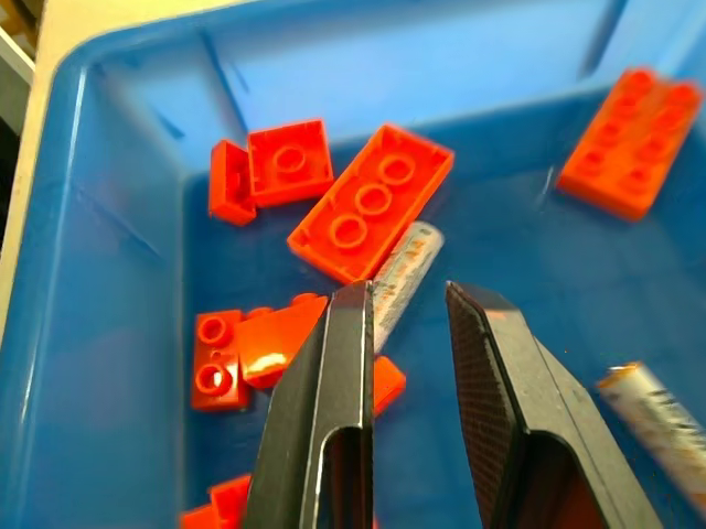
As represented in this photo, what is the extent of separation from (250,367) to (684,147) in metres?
0.174

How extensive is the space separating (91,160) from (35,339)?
0.058 m

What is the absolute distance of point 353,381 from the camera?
65mm

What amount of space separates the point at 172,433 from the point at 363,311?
0.285ft

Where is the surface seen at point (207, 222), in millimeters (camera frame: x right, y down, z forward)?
(-55, -17, 170)

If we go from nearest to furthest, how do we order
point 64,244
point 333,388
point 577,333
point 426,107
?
point 333,388 < point 64,244 < point 577,333 < point 426,107

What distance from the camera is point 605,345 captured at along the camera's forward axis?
13.6cm

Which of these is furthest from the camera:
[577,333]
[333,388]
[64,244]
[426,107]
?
[426,107]

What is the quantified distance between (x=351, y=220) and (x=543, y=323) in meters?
0.072

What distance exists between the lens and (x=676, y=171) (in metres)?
0.158

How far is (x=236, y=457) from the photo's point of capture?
129 mm

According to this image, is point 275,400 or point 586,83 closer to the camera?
point 275,400

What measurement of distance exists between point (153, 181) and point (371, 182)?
0.264ft

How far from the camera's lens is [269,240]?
0.162 m

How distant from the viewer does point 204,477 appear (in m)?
0.128

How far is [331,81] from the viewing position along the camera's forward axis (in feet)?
0.516

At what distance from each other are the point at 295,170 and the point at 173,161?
1.94 inches

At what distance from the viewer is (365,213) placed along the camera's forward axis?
0.490 ft

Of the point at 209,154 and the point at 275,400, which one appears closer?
the point at 275,400

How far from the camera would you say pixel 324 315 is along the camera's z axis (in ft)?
0.265

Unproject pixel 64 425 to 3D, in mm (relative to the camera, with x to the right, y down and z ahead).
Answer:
(-62, 36, 94)

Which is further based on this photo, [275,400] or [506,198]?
[506,198]

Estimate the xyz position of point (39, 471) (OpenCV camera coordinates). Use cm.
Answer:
(-6.1, 4.1, 8.5)
